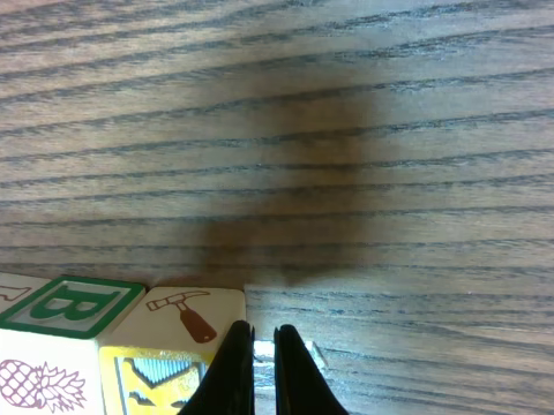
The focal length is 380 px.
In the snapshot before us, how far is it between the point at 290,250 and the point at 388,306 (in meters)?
0.03

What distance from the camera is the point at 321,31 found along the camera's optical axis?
93 millimetres

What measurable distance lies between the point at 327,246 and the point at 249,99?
4.6cm

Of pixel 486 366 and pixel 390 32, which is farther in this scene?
pixel 486 366

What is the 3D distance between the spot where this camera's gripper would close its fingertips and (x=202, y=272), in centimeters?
3.3

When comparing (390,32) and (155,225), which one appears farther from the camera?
(155,225)

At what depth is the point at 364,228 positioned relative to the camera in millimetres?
105

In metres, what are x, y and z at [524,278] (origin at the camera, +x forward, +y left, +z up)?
(0.103, -0.069, -0.020)

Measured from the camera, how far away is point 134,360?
9.1cm

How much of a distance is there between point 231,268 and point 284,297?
18mm

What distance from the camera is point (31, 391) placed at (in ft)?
0.31

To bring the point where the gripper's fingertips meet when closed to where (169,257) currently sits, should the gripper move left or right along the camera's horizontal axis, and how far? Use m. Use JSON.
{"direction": "left", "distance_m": 0.032}

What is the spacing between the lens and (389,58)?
93 mm

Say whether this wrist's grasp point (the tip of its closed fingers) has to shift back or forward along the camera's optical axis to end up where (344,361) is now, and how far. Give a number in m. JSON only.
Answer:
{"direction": "forward", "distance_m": 0.022}

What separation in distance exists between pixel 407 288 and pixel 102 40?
0.359 feet

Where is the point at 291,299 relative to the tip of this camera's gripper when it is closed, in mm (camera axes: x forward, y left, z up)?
(18, -5, 7)

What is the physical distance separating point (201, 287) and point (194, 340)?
0.02 meters

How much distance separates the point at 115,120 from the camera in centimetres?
10.5

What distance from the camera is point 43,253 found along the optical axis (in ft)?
0.39

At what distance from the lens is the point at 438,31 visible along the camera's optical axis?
3.55 inches

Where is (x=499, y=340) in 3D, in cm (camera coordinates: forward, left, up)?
(10.9, -6.5, -3.9)

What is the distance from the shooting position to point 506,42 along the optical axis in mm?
89

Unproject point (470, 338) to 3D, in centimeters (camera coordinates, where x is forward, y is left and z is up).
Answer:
(11.0, -5.7, -3.9)

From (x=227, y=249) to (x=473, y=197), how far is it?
0.07 metres
